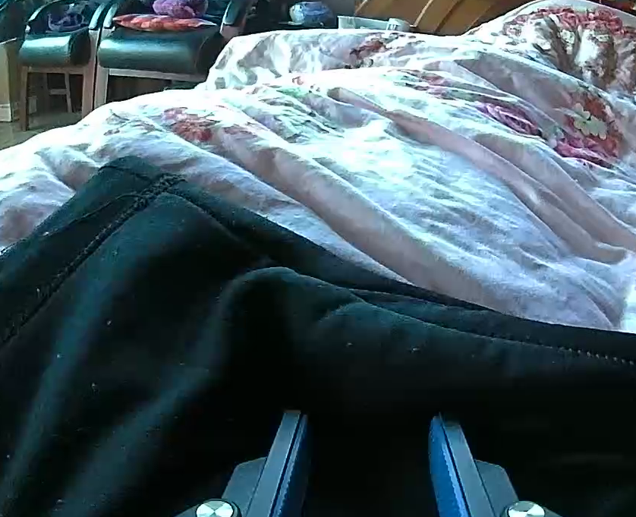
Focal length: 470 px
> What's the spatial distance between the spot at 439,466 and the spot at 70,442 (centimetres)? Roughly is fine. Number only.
8
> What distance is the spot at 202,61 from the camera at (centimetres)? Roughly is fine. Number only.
138
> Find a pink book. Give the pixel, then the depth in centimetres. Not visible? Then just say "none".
none
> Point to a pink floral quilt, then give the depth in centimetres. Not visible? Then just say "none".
456,165, 28 cm
